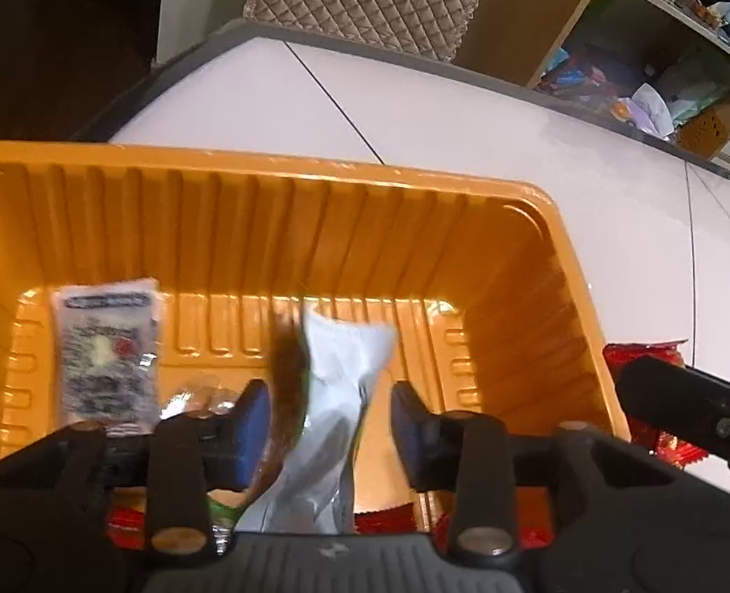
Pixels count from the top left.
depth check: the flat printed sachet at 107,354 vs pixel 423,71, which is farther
pixel 423,71
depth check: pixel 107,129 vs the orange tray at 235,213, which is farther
pixel 107,129
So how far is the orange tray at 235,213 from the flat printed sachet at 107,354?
7.6 centimetres
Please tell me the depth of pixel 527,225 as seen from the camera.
23.7 centimetres
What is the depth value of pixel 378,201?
21.4 centimetres
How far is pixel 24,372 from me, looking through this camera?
18.6 centimetres
